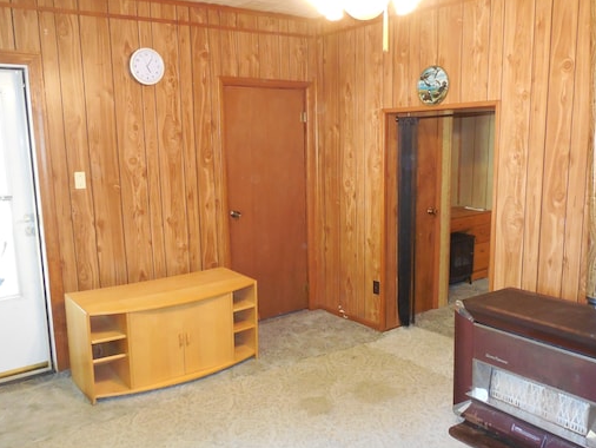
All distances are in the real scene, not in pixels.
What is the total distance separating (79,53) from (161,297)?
1.66m

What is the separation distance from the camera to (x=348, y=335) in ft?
14.0

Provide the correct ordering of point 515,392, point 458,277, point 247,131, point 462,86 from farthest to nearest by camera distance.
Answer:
point 458,277 → point 247,131 → point 462,86 → point 515,392

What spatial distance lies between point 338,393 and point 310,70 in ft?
8.78

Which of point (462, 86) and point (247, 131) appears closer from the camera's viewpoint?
point (462, 86)

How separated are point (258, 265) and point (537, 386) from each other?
2498 mm

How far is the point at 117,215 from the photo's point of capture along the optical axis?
3720mm

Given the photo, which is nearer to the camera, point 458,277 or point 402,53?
point 402,53

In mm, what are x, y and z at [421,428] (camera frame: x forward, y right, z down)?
(2905, 662, 1101)

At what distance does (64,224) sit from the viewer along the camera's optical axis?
3.52 meters

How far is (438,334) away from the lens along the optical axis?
4275mm

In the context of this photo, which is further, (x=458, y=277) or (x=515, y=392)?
(x=458, y=277)

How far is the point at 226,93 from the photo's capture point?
4205 millimetres

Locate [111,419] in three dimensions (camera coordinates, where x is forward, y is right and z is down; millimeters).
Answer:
(3033, -1061, 1107)

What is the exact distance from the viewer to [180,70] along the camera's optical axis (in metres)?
3.91

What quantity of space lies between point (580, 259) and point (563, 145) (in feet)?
2.10

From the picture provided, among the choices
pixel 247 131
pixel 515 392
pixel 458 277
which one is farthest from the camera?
pixel 458 277

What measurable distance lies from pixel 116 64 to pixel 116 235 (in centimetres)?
116

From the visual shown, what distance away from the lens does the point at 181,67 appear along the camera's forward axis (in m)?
3.91

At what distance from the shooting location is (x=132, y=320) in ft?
10.6

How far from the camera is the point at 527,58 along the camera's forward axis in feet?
10.4

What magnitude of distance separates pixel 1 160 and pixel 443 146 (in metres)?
3.38

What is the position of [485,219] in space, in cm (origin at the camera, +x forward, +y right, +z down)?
(572, 197, -4)
